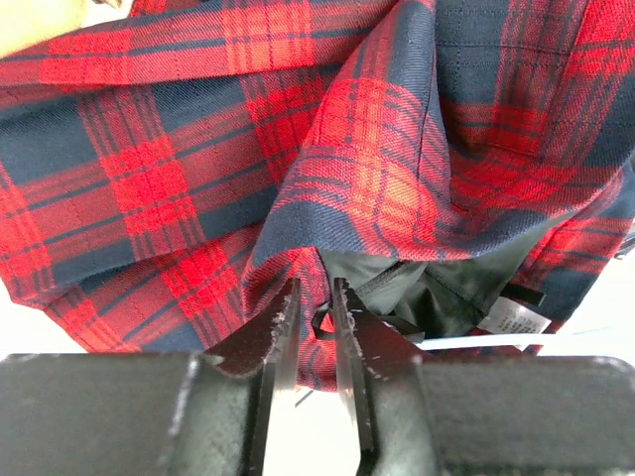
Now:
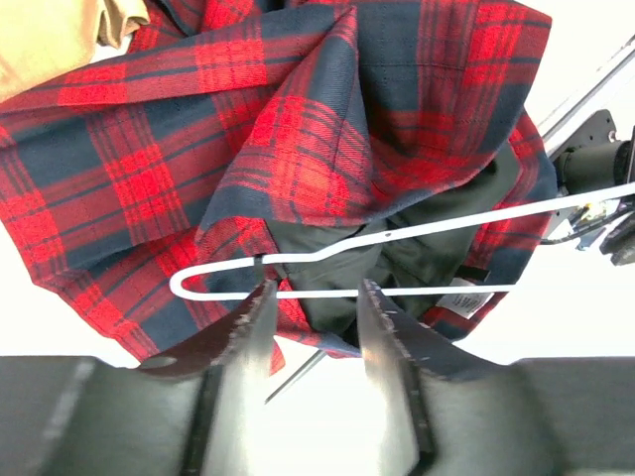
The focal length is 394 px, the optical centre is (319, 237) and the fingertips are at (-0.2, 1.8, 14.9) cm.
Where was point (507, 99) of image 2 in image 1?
[630, 96]
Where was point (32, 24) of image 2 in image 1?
out of view
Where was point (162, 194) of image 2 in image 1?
[172, 199]
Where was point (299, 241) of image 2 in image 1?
[351, 266]
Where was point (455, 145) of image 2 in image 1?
[551, 151]
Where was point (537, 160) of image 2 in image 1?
[623, 173]
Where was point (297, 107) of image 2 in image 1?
[375, 93]
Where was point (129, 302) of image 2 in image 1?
[129, 324]
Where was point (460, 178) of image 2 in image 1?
[576, 199]
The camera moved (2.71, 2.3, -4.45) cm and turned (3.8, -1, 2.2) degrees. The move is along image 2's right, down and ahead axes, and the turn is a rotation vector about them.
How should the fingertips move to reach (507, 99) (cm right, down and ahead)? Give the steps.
In image 1: (630, 96)
Lens distortion: small
Corrected for the turn = (630, 96) rotated by (-3.8, 1, -2.2) degrees = (629, 111)
Disparity in x = 629 - 507 = 122 px
Pixels from centre = 629 - 319 = 310 px
Depth = (focal length × move right - pixels from centre × move ahead) / disparity = (394 × 2.71 - 310 × (-4.45)) / 122 = (1067.74 - (-1379.5)) / 122 = 2447.24 / 122 = 20.1 cm
Right of the camera = (x - centre x) × depth / focal length = (507 - 319) × 20.1 / 394 = 9.6 cm
Down from the camera = (y - centre y) × depth / focal length = (99 - 237) × 20.1 / 394 = -7.0 cm
Offset = (right, down, depth) - fingertips = (9.6, -7.0, 20.1) - (-0.2, 1.8, 14.9) = (9.8, -8.8, 5.2) cm
Would closing now pinch that exact spot? no
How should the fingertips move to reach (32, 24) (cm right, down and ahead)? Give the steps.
In image 1: out of view, so can't triangulate
Depth by eye ≈ 23.4 cm
Right of the camera ≈ -17.2 cm
Down from the camera ≈ -12.7 cm
Offset = (right, down, depth) - fingertips = (-17.2, -12.7, 23.4) - (-0.2, 1.8, 14.9) = (-17.0, -14.5, 8.5) cm
Would closing now pinch that exact spot? no
